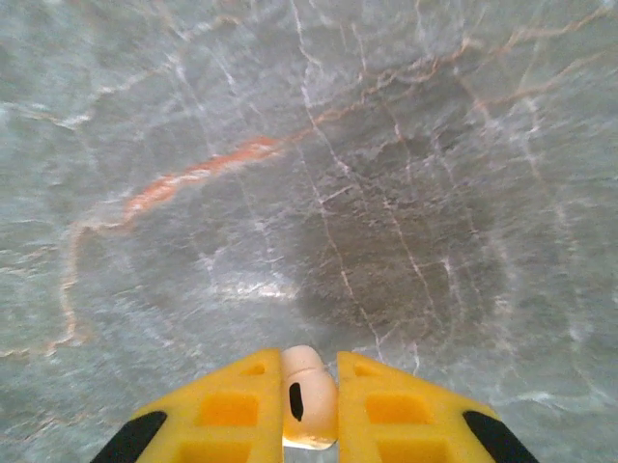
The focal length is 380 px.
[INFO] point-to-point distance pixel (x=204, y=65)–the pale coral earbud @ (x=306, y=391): 83mm
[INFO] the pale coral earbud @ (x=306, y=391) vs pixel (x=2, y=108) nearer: the pale coral earbud @ (x=306, y=391)
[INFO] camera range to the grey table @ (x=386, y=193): 95mm
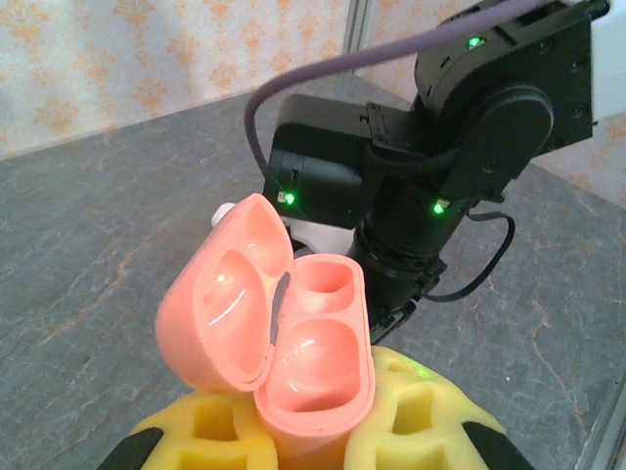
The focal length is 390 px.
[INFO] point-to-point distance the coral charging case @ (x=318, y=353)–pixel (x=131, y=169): 533mm
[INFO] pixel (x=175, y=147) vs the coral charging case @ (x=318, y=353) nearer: the coral charging case @ (x=318, y=353)
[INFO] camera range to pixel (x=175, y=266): 423mm
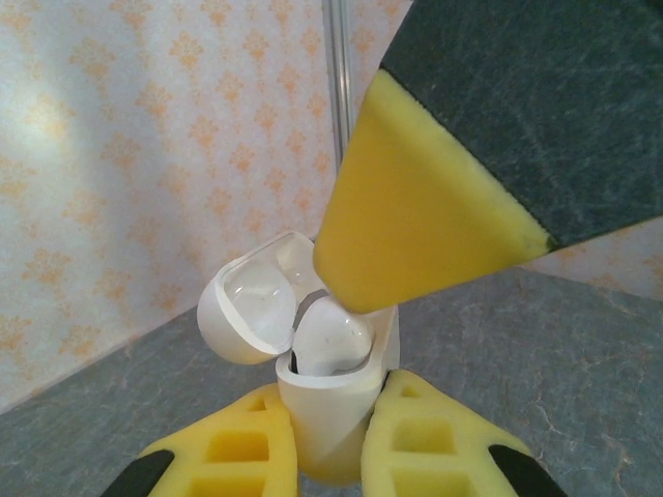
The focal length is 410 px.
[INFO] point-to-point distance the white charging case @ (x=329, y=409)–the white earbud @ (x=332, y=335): 13mm
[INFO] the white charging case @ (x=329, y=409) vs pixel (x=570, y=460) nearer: the white charging case @ (x=329, y=409)
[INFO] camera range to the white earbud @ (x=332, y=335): 77mm
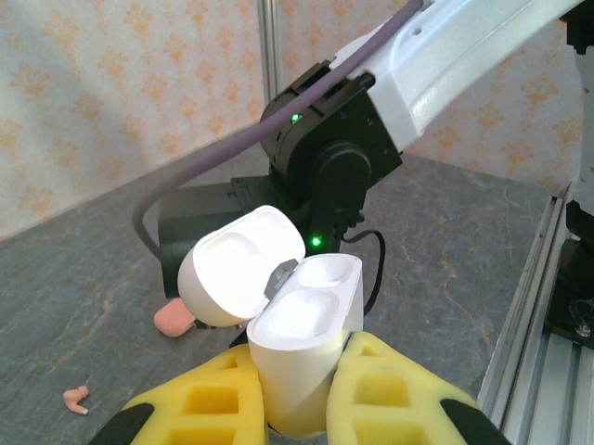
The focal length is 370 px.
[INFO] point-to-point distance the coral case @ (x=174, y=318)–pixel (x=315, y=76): 331mm
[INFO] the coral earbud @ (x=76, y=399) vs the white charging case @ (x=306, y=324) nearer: the white charging case
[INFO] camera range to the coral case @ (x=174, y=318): 435mm
